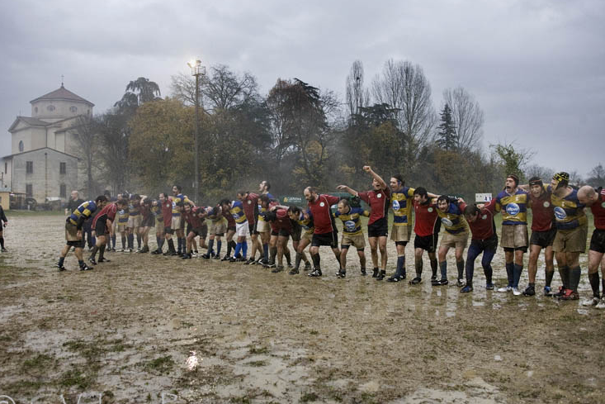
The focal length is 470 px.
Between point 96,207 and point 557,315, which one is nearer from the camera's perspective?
point 557,315

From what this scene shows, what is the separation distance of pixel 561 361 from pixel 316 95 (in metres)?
40.4

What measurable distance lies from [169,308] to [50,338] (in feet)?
5.88

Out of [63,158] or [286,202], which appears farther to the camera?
[63,158]

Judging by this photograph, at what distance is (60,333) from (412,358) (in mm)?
4175

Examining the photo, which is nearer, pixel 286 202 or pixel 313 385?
pixel 313 385

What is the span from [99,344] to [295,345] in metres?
2.20

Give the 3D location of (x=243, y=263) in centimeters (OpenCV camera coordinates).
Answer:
(-155, 161, 1227)

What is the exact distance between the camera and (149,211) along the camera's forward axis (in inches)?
573

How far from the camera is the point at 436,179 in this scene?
47.0 metres

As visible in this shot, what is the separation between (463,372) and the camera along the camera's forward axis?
4.36m

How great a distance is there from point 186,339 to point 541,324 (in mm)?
4455

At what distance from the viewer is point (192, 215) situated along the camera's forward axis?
1304 centimetres

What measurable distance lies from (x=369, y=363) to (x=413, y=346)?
2.50 ft

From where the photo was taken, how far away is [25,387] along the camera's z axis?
3973 mm

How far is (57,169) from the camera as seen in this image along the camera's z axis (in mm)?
67356

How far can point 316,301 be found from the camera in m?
7.49

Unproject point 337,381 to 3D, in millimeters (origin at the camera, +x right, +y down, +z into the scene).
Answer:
(308, 1593, 4135)

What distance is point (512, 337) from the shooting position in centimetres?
546

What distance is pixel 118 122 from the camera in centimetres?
5500

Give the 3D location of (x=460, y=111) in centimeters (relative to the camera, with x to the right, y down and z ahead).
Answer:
(1893, -1075, 5623)

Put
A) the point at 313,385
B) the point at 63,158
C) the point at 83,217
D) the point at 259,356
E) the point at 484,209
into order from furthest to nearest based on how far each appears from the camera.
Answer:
the point at 63,158 > the point at 83,217 > the point at 484,209 > the point at 259,356 > the point at 313,385

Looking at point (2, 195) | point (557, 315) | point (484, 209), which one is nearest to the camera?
point (557, 315)
